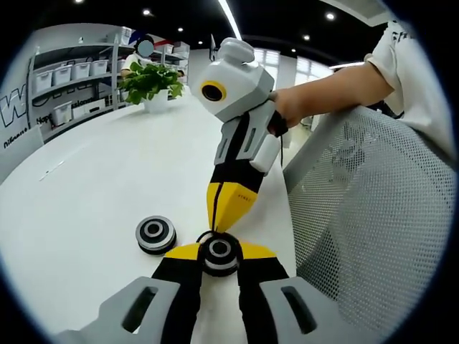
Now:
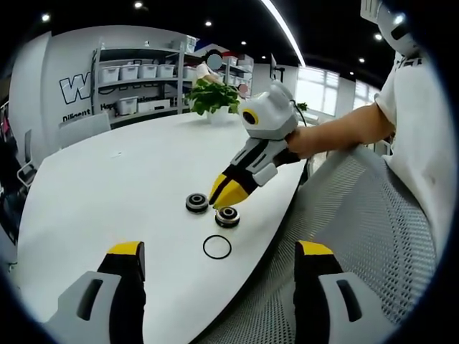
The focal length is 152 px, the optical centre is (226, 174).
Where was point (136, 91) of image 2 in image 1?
[70, 96]
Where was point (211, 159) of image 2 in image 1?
[157, 153]
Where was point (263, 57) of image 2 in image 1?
[200, 43]
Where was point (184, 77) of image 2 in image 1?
[118, 71]
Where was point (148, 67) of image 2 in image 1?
[81, 65]
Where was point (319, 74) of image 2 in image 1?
[258, 53]
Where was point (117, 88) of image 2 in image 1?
[51, 96]
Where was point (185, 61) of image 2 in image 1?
[119, 55]
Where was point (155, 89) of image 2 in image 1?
[90, 90]
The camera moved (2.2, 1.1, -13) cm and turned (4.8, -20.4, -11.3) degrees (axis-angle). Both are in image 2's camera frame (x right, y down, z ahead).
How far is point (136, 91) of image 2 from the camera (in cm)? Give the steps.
Match in image 1: (70, 96)
Lens distortion: too large to triangulate
Depth ≈ 203.7 cm
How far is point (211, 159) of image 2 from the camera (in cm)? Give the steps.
Match in image 1: (157, 153)
Lens distortion: too large to triangulate
Depth ≈ 47.8 cm
